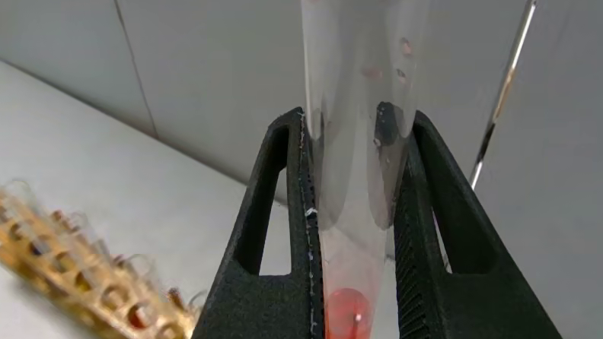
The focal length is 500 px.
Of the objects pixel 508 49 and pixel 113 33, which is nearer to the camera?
pixel 508 49

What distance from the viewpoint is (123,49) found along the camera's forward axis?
559mm

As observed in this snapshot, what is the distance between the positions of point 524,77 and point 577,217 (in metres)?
0.118

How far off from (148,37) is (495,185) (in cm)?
37.3

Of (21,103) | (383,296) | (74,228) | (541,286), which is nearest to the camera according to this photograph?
(541,286)

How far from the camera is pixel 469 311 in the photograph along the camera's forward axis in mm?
110

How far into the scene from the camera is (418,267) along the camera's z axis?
126 mm

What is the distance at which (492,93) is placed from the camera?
32.8cm

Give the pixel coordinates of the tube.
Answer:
(366, 16)

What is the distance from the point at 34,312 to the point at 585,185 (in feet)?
1.596

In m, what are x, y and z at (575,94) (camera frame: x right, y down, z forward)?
(0.167, -0.045, 0.295)

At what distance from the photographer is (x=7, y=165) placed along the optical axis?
0.622 m

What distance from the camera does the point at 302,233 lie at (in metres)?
0.137

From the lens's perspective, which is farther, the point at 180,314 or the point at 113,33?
the point at 113,33

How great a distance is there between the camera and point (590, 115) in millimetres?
299

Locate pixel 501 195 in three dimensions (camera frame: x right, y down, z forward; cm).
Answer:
(15.4, 2.0, 38.0)

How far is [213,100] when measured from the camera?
524 mm

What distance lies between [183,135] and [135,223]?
121mm
